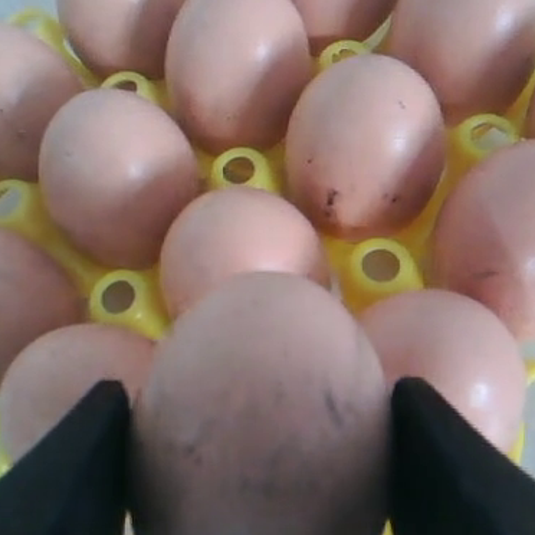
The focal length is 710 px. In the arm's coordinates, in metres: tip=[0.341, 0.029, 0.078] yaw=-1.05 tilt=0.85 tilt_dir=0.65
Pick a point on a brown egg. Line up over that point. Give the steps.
Brown egg: at (261, 420)
Going straight down, the gripper lands at: (260, 429)
Error right in the picture ≈ 0.003 m
Error up in the picture ≈ -0.005 m
Picture right, in the arm's axes = (cos(yaw), sin(yaw)) = (cos(-1.05), sin(-1.05)) = (0.498, -0.867)
Picture up, in the arm's axes = (-sin(yaw), cos(yaw)) = (0.867, 0.498)
Move = error right × picture right + error up × picture up = 0.003 × (0.498, -0.867) + (-0.005) × (0.867, 0.498) = (-0.003, -0.005) m
New position = tip + move = (0.341, 0.029) + (-0.003, -0.005) = (0.338, 0.024) m
Distance to move = √((-0.003)² + (-0.005)²) = 0.006 m
Already lined up (within 0.02 m)? 0.006 < 0.02, so yes
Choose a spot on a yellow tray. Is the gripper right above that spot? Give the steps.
Yellow tray: at (373, 269)
Going straight down, the gripper lands at: (260, 429)
Error right in the picture ≈ 0.023 m
Error up in the picture ≈ 0.052 m
Picture right, in the arm's axes = (cos(yaw), sin(yaw)) = (cos(-1.05), sin(-1.05)) = (0.498, -0.867)
Picture up, in the arm's axes = (-sin(yaw), cos(yaw)) = (0.867, 0.498)
Move = error right × picture right + error up × picture up = 0.023 × (0.498, -0.867) + 0.052 × (0.867, 0.498) = (0.057, 0.006) m
New position = tip + move = (0.341, 0.029) + (0.057, 0.006) = (0.398, 0.035) m
Distance to move = √(0.057² + 0.006²) = 0.057 m
Lined up (within 0.02 m)? 0.057 ≥ 0.02, so no
